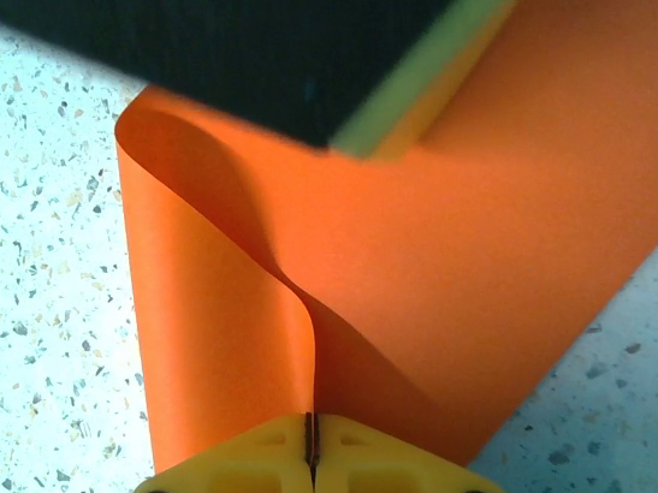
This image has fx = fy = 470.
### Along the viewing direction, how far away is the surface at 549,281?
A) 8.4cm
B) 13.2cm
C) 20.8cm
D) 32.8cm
A) 8.4cm

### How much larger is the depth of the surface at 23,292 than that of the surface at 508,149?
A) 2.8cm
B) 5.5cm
A) 2.8cm

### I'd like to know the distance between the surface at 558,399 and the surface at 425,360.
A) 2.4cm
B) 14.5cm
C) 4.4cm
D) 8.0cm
A) 2.4cm

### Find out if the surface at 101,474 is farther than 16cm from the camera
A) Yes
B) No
B) No

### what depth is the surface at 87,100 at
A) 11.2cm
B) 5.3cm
A) 11.2cm

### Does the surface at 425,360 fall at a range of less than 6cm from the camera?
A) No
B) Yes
A) No

